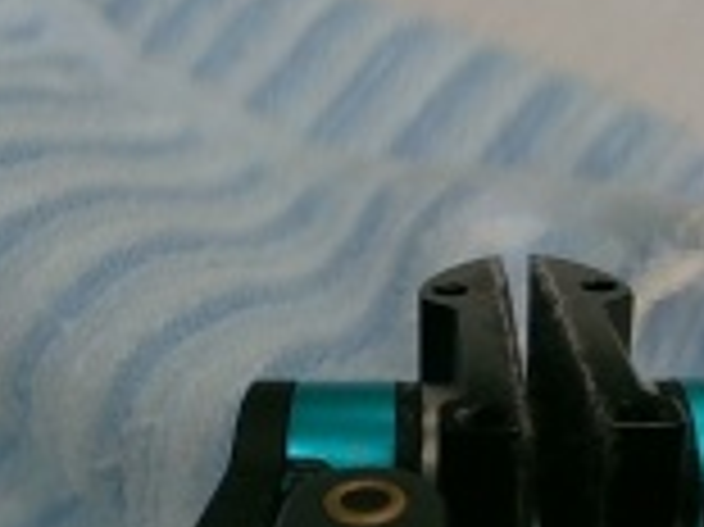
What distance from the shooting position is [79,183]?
0.195 metres

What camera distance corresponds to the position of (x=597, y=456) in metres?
0.077

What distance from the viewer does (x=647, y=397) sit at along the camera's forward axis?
0.256 feet

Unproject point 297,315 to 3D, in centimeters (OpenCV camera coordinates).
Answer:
(-0.9, 0.9, 17.6)

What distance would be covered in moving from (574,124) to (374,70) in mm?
47

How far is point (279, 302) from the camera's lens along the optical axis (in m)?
0.178

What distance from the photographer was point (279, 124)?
0.216 meters

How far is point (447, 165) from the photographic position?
7.85 inches

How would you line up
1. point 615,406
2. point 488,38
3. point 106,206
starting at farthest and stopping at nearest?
1. point 488,38
2. point 106,206
3. point 615,406

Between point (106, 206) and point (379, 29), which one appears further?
point (379, 29)

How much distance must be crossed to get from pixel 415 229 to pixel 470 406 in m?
0.106

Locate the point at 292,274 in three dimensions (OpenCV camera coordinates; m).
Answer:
(-0.011, 0.002, 0.184)

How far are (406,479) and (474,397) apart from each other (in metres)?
0.014

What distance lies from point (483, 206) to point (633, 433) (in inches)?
4.48

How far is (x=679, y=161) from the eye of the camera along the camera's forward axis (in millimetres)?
195

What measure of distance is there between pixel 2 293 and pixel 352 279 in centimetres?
6.1

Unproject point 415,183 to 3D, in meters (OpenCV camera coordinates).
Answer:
(0.013, -0.015, 0.194)

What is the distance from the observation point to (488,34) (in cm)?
23.0

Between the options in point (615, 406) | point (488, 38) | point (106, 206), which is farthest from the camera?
point (488, 38)

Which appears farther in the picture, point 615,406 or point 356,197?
point 356,197

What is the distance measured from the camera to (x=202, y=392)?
0.158 m

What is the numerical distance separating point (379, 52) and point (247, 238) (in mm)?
62
